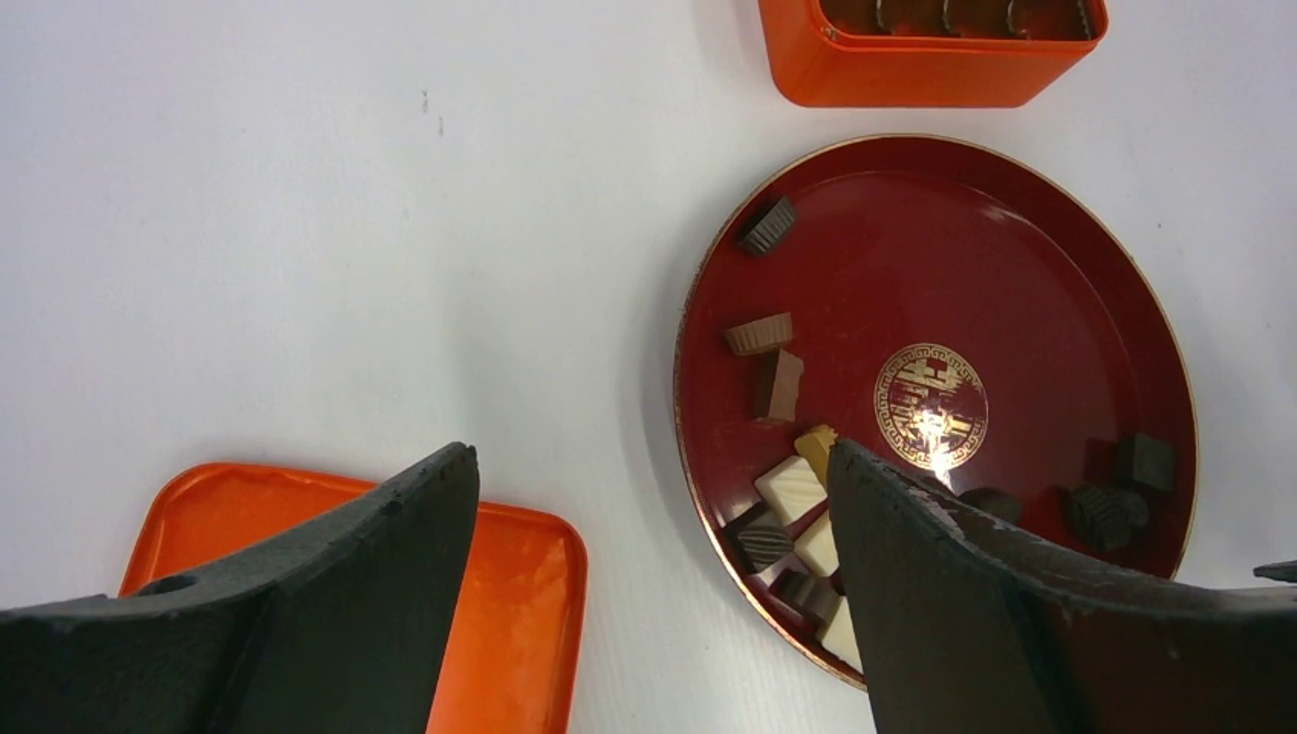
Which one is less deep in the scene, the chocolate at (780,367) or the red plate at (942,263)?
The chocolate

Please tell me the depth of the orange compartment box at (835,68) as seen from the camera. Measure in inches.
14.1 inches

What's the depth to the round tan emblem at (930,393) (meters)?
0.363 meters

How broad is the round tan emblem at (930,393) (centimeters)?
6.9 centimeters

